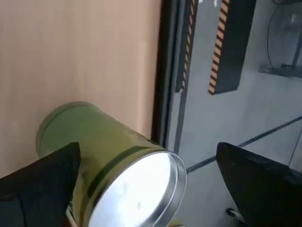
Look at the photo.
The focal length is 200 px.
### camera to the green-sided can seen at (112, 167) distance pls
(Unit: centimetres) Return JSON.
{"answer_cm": 10.2}

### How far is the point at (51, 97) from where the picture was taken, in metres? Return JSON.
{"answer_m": 0.157}

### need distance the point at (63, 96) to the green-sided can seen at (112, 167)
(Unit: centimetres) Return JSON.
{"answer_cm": 9.1}

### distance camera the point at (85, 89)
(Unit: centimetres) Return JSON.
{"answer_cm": 17.4}

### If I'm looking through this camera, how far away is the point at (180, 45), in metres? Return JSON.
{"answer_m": 0.269}

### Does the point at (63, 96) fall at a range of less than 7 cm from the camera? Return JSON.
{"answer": false}

